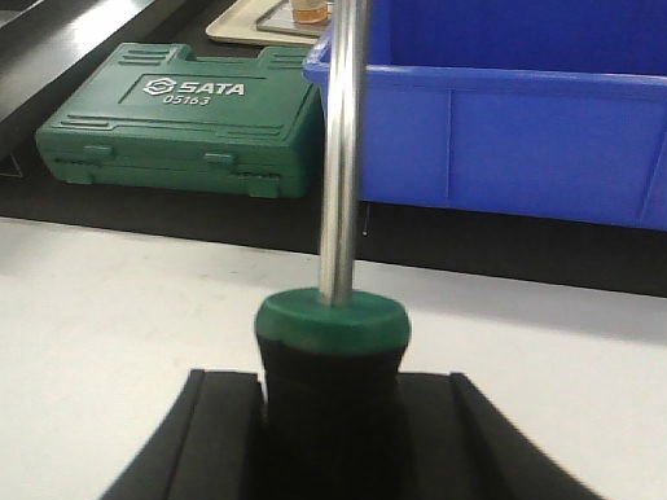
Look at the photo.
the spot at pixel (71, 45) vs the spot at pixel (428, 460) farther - the spot at pixel (71, 45)
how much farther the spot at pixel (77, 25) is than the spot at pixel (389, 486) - 1.089 meters
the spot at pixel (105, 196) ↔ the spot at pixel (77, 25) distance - 0.535 meters
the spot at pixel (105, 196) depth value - 0.816 meters
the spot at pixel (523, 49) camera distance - 0.891 meters
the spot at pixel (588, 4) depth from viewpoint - 0.830 meters
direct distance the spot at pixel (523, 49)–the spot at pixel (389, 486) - 0.892 meters
